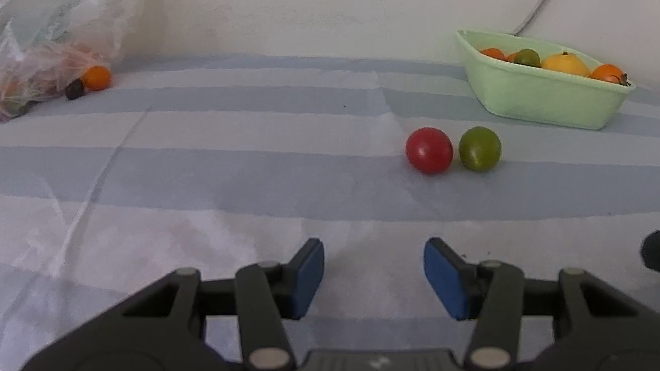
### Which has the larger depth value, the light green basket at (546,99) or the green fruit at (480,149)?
The light green basket is the more distant one.

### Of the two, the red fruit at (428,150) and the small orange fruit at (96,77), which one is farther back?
The small orange fruit, I'd say.

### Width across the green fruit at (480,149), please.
It measures about 2.9 cm.

